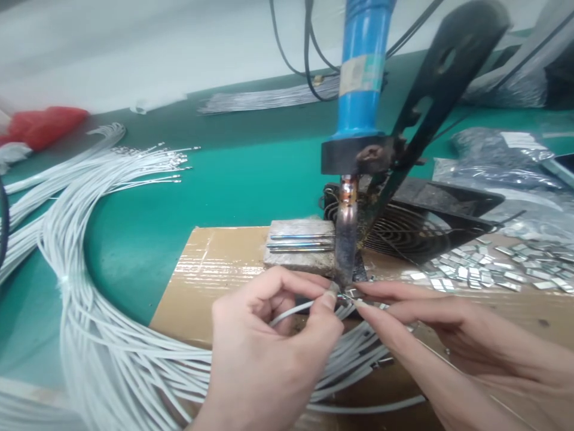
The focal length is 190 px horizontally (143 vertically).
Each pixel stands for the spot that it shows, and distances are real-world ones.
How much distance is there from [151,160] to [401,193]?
1.861ft

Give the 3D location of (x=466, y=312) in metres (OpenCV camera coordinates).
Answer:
(0.091, 0.067, 0.107)

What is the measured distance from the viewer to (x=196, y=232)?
0.305 meters

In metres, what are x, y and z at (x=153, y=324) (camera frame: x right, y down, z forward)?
(-0.165, 0.178, 0.217)

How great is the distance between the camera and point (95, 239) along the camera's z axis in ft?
1.079

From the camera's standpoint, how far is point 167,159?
46.6 centimetres

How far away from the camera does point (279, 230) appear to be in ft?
0.725

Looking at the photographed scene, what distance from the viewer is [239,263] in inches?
10.18

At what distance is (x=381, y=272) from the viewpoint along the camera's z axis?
0.230m

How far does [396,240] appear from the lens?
0.200m

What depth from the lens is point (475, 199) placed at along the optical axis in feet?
0.514

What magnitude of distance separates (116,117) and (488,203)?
1204mm

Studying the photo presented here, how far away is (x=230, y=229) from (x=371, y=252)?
0.674ft

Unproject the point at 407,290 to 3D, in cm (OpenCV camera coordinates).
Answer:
(7.8, 6.5, 13.2)

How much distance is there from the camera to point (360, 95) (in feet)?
0.283
